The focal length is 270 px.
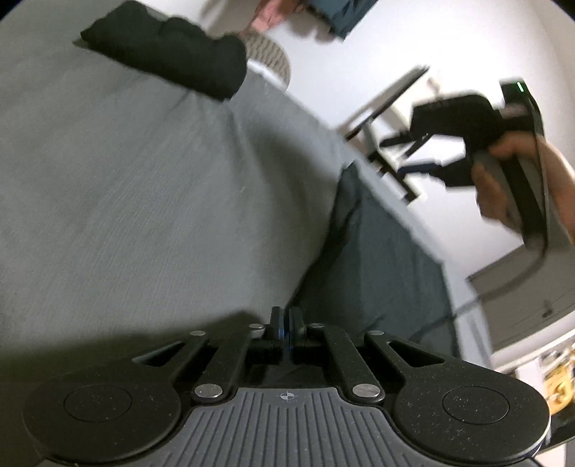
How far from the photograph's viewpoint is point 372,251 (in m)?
0.301

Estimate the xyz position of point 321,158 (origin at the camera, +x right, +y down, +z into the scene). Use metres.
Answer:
(0.047, -0.122, 0.348)

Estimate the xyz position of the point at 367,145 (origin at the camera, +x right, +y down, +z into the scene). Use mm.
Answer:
(382, -485, 1165)

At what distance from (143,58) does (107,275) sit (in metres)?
0.236

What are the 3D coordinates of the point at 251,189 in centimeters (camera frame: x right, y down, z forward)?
(-3.0, -4.9, 21.9)

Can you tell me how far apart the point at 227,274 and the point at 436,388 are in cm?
13.3

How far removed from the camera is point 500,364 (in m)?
1.599

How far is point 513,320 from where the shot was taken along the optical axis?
1.707 metres

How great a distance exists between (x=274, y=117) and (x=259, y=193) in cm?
15.4

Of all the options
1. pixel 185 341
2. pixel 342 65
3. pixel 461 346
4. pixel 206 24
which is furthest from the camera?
pixel 342 65

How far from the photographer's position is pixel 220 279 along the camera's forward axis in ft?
0.517

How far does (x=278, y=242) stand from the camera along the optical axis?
209mm

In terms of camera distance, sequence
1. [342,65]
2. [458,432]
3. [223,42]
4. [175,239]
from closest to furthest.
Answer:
[458,432]
[175,239]
[223,42]
[342,65]

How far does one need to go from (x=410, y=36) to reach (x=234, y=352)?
5.283 ft

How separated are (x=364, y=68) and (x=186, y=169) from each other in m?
1.449

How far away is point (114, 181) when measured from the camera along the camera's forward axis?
0.439 ft

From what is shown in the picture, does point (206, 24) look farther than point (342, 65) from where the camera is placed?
No

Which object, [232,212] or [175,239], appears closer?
[175,239]

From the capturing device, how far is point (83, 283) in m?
0.099

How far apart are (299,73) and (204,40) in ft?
4.182

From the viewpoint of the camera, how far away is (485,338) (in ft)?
2.021

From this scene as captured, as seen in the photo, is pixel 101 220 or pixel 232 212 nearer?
pixel 101 220

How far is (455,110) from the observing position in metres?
0.184
